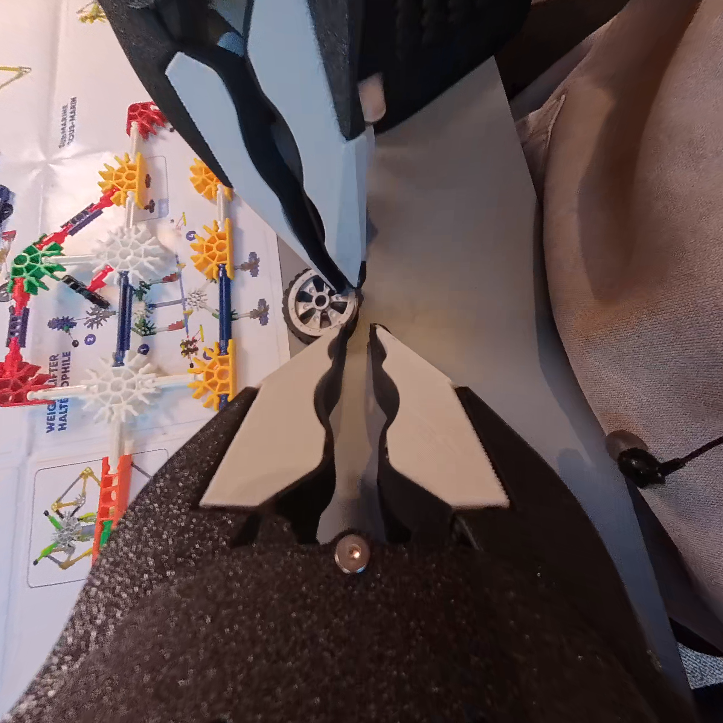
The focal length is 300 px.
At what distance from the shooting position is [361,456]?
0.153 m

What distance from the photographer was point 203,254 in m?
0.175

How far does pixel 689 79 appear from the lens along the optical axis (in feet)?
0.338

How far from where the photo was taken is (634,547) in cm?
13.8

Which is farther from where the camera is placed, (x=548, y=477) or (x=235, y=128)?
(x=235, y=128)

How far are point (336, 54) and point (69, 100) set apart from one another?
25.2 cm

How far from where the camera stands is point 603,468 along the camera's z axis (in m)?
0.146

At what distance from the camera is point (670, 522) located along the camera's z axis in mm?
119

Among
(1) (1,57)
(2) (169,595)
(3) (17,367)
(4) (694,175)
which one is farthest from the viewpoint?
(1) (1,57)

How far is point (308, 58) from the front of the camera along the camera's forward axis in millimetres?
90

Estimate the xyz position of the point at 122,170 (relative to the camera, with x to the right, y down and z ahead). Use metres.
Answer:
(-0.148, -0.118, 0.188)

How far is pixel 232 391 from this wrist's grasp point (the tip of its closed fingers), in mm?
74

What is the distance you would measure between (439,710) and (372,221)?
0.193m

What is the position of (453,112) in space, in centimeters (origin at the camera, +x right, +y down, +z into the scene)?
(5.9, -16.1, 19.6)

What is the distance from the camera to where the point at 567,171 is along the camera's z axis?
0.161 metres

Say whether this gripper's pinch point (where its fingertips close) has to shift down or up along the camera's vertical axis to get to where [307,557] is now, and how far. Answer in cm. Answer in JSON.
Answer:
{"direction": "down", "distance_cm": 4.8}

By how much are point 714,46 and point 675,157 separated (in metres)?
0.031

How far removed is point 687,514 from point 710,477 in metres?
0.018

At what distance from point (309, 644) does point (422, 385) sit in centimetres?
6.9

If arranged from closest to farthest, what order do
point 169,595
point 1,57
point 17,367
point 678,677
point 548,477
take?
point 169,595, point 548,477, point 678,677, point 17,367, point 1,57

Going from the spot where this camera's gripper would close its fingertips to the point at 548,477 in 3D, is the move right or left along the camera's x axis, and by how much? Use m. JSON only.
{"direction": "right", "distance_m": 0.043}

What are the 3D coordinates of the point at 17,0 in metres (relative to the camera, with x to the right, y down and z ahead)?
(-0.267, -0.280, 0.235)

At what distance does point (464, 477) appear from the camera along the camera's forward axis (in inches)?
2.74

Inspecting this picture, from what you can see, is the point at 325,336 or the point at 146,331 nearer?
the point at 325,336

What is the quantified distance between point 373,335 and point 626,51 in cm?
20.1

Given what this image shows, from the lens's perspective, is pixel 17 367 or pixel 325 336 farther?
pixel 17 367

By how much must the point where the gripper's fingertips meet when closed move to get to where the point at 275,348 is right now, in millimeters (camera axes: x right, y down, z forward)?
(-48, 7, 15)
